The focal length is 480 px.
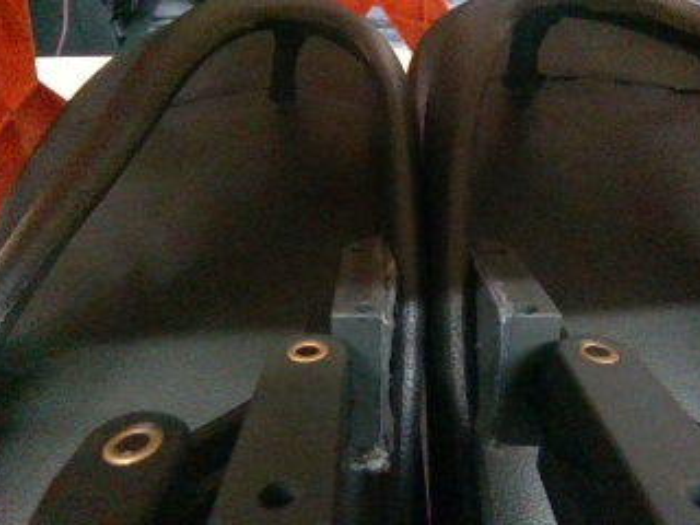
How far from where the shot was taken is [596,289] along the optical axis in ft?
0.382

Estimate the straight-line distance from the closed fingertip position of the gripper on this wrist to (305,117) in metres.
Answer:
0.084

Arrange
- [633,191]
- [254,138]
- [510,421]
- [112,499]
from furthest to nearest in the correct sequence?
1. [254,138]
2. [633,191]
3. [510,421]
4. [112,499]

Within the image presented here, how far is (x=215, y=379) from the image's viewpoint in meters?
0.109

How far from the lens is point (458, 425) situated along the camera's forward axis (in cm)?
8.0

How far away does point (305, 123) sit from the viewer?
16.4 cm

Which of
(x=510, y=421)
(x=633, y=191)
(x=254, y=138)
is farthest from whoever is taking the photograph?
(x=254, y=138)

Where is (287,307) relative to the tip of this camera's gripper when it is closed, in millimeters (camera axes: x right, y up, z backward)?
(-32, -4, -7)

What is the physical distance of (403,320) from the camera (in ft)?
0.282

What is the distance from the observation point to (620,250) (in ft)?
0.409

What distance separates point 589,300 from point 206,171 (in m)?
0.118

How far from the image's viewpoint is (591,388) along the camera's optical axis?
0.059m

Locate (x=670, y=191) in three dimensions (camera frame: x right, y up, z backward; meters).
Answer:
(0.097, 0.022, -0.137)

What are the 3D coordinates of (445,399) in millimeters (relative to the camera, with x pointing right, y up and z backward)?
(17, -24, -82)

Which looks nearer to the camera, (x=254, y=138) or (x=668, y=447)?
(x=668, y=447)

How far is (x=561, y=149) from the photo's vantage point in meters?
0.149

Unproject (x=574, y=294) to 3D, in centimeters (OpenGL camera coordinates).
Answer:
(5.6, -0.8, -11.6)

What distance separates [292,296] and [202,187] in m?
0.052

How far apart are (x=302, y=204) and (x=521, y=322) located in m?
0.088

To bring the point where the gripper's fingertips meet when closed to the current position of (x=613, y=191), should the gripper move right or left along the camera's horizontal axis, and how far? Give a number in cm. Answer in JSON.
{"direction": "right", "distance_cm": 6.3}

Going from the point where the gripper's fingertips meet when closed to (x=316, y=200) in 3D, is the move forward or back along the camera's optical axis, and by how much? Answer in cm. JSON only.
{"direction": "forward", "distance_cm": 3.1}

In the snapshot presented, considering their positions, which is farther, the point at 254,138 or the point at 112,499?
the point at 254,138

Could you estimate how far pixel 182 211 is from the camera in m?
0.143

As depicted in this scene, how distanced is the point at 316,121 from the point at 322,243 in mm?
53

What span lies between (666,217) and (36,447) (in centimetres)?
16.8

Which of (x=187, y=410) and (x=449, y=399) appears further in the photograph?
(x=187, y=410)
